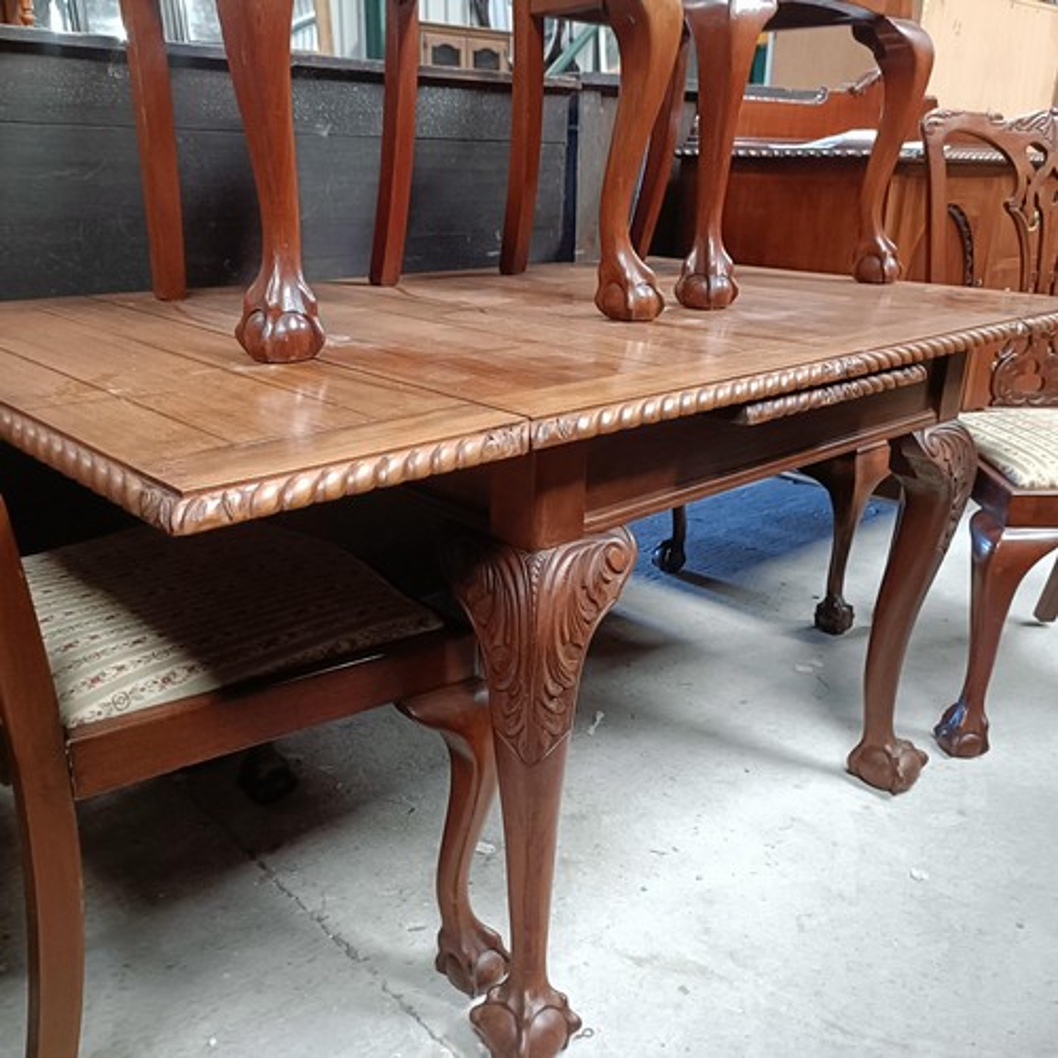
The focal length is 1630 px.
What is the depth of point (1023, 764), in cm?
247.5
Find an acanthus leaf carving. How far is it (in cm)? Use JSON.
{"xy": [538, 627], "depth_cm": 163.6}
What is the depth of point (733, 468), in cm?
185.7
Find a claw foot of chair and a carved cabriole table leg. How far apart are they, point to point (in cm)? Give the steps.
Claw foot of chair: at (280, 322), depth: about 166.9 cm
Carved cabriole table leg: at (908, 587), depth: about 226.6 cm
Difference in the image plane: about 83.8 cm
Depth difference = 226.6 - 166.9 = 59.7 cm
Straight-line distance = sqrt(difference in the image plane^2 + depth difference^2) = sqrt(83.8^2 + 59.7^2) = 102.9 cm
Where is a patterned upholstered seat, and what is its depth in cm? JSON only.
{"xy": [206, 614], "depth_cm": 172.9}
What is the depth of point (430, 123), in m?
2.53
